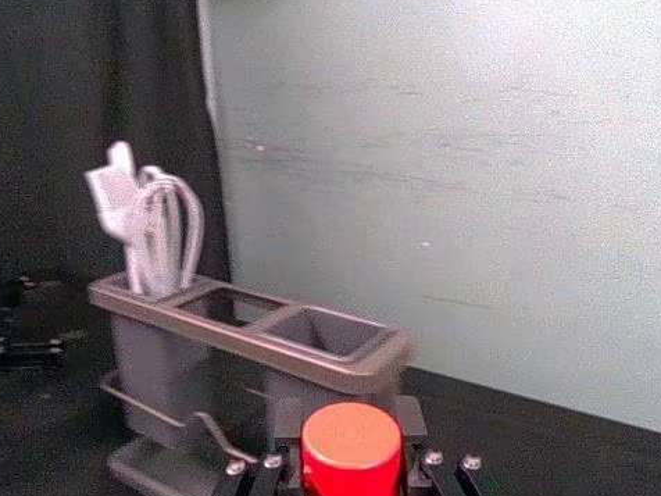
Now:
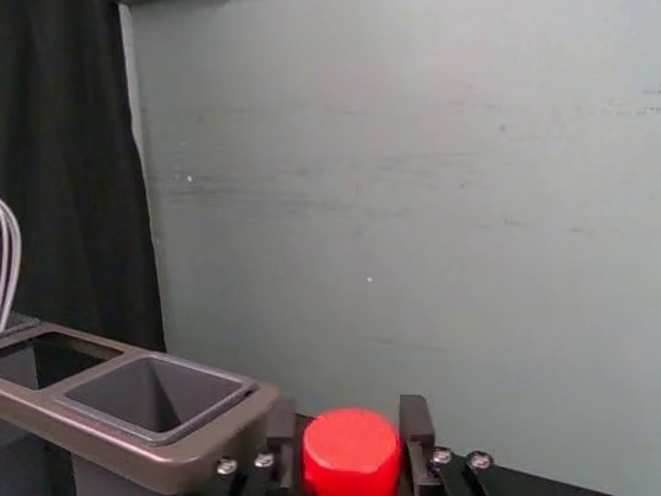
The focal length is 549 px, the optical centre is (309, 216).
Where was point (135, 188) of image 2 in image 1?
[210, 155]
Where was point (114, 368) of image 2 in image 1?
[288, 315]
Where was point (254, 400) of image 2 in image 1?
[394, 338]
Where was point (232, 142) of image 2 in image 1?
[301, 116]
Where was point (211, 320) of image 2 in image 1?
[277, 275]
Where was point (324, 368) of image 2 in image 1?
[379, 320]
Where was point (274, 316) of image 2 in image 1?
[335, 272]
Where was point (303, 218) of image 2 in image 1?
[365, 187]
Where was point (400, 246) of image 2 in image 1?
[454, 215]
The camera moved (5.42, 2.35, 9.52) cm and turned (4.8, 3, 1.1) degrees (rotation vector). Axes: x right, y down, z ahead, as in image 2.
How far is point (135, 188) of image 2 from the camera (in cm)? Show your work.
In image 1: (210, 155)
Lens distortion: small
Corrected for the turn = (210, 155) rotated by (-4.8, -3, -1.1) degrees = (180, 203)
Parallax in x = 180 - 135 = 45 px
Pixels from centre = 180 - 309 = -129 px
Depth = (focal length * move right - pixels from centre * move ahead) / parallax = (549 * 5.42 - (-129) * 9.52) / 45 = (2975.58 - (-1228.08)) / 45 = 4203.66 / 45 = 93.4 cm
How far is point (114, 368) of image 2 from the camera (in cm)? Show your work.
In image 1: (288, 315)
Lens distortion: small
Corrected for the turn = (288, 315) rotated by (-4.8, -3, -1.1) degrees = (261, 364)
Parallax in x = 261 - 114 = 147 px
Pixels from centre = 261 - 309 = -48 px
Depth = (focal length * move right - pixels from centre * move ahead) / parallax = (549 * 5.42 - (-48) * 9.52) / 147 = (2975.58 - (-456.96)) / 147 = 3432.54 / 147 = 23.4 cm
